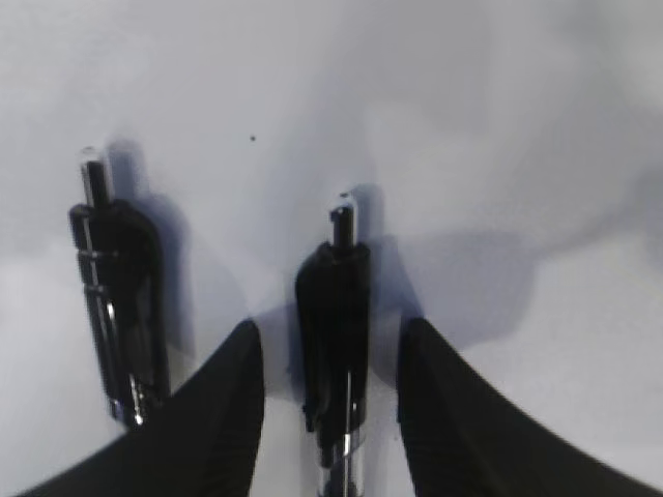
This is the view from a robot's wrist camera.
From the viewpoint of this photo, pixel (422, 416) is 10 centimeters away.
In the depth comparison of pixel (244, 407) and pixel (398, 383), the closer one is pixel (244, 407).
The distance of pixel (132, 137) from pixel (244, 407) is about 6 centimeters.
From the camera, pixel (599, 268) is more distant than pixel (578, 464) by 5 centimeters.
